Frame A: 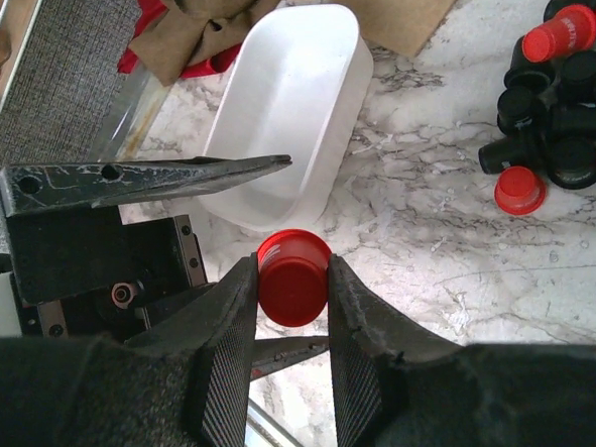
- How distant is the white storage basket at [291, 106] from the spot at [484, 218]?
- 27.3 cm
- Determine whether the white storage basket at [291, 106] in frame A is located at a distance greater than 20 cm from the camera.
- Yep
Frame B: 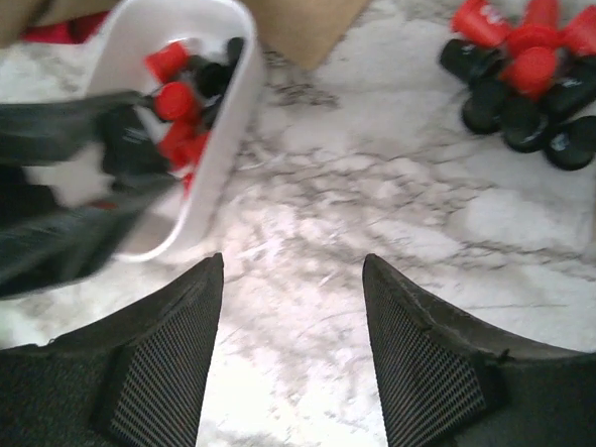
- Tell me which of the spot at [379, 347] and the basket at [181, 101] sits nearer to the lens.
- The spot at [379, 347]
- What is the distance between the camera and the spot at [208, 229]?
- 38.7 cm
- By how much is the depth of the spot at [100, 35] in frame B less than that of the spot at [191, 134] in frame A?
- 14.2 cm
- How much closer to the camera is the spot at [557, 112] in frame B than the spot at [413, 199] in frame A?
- 8.6 cm
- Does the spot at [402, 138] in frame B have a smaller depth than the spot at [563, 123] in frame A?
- Nope
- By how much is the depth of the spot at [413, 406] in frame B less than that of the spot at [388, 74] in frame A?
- 33.5 cm
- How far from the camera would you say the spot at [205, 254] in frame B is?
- 38.5 cm
